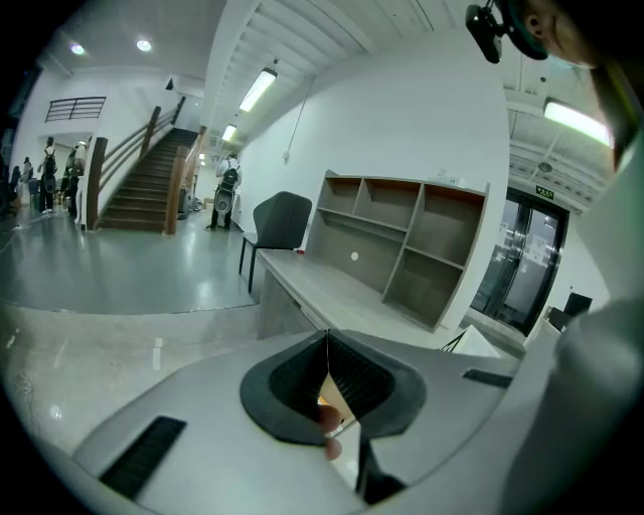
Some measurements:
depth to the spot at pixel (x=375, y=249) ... 0.811 metres
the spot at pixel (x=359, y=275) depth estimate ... 0.883 metres
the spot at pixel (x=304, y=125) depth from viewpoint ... 1.347 metres
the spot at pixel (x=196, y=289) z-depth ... 0.923 metres
